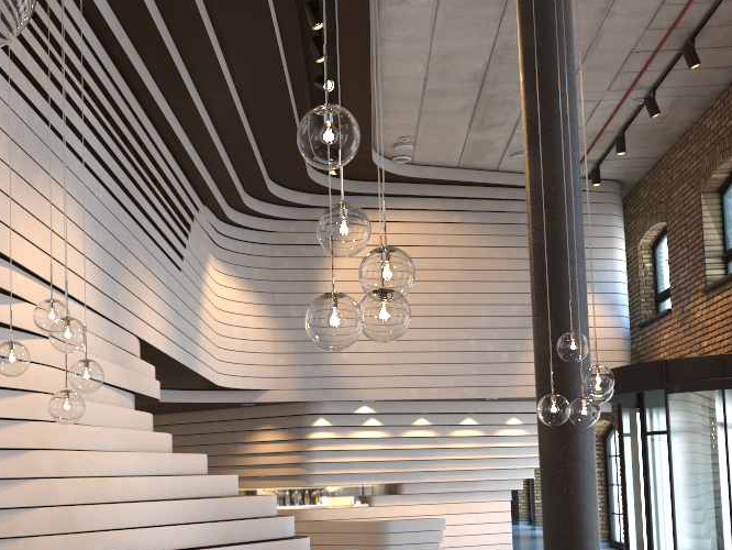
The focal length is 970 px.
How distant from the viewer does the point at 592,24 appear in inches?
417

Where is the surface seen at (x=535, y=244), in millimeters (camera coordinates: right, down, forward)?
(1157, -197, 6790)

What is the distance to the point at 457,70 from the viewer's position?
37.9 feet

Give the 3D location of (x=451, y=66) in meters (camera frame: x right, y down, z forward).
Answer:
(0.95, -2.32, 11.41)

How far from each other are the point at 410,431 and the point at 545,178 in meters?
8.88

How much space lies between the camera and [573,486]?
20.9 feet

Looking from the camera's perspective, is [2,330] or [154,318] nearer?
[2,330]

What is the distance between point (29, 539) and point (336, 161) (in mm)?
4187

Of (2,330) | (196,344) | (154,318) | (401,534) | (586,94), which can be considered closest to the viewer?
(2,330)

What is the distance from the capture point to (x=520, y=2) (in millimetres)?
7181

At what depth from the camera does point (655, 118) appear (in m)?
13.4

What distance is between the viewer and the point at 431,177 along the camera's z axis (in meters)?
14.8

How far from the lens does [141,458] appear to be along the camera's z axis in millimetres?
6933

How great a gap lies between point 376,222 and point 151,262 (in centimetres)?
602

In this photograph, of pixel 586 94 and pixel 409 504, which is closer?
pixel 586 94

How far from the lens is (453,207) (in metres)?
15.2

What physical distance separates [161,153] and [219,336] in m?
3.63

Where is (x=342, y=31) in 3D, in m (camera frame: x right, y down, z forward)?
(-0.24, -2.37, 9.97)

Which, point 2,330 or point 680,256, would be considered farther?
point 680,256

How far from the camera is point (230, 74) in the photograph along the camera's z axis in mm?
10358

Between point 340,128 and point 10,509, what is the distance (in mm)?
4162

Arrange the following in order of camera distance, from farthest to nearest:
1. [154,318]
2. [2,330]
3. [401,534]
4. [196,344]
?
1. [401,534]
2. [196,344]
3. [154,318]
4. [2,330]

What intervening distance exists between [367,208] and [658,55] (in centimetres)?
492
